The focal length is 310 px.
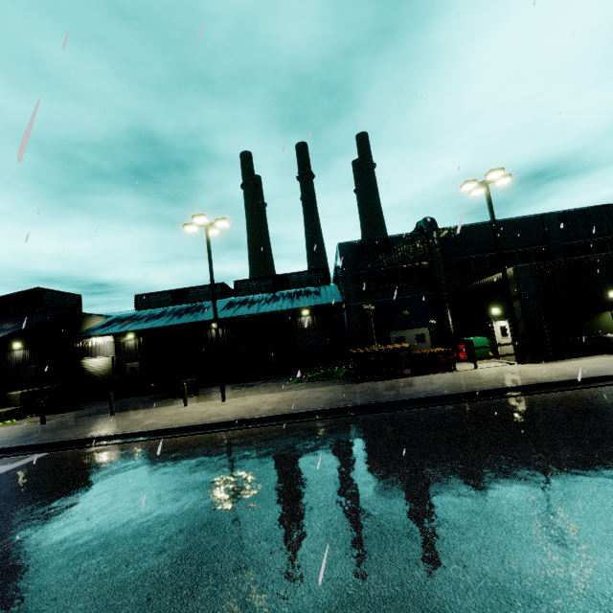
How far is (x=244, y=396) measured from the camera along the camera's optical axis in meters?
18.2

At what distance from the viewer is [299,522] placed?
4.91m

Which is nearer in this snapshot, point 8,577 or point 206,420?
point 8,577

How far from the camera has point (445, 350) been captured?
1642cm

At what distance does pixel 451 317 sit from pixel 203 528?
21489 millimetres

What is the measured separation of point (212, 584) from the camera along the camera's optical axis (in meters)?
3.83

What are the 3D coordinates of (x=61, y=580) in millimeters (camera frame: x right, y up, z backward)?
(-3403, -3816, -4262)

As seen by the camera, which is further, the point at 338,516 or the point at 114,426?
the point at 114,426

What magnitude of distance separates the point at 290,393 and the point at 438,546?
491 inches

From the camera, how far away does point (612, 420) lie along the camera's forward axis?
24.4ft

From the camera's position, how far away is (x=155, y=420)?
44.7 feet

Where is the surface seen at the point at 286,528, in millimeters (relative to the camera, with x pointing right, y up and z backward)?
(-307, -3470, -4797)

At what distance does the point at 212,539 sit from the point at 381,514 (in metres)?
2.67

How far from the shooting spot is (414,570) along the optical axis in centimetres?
364

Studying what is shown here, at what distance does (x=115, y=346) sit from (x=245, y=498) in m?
32.8

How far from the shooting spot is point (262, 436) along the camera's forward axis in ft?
32.5

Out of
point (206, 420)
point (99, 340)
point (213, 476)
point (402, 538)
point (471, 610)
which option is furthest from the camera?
point (99, 340)

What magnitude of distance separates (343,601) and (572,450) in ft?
18.6

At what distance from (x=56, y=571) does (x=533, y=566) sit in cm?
639

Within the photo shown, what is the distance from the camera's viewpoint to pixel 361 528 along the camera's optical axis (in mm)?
4555

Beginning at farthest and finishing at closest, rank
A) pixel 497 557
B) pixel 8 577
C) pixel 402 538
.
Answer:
pixel 8 577
pixel 402 538
pixel 497 557

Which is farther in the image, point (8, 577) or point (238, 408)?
point (238, 408)

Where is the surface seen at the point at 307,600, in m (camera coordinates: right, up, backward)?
(0.02, -3.27, -3.42)
